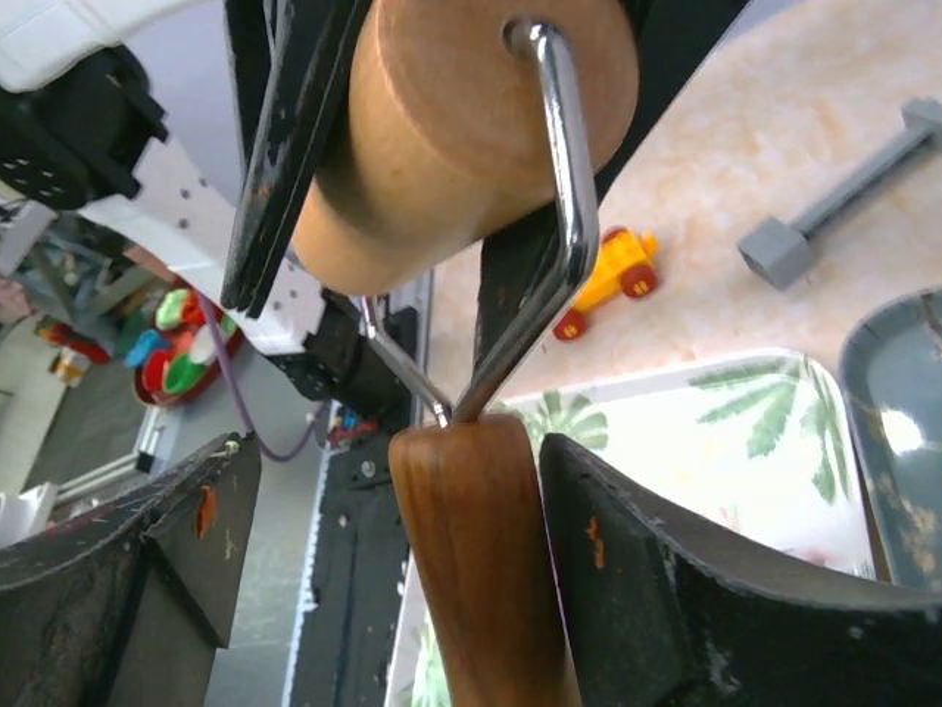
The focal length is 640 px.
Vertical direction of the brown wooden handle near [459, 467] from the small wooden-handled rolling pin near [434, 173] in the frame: down
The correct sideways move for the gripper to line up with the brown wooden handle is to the right.
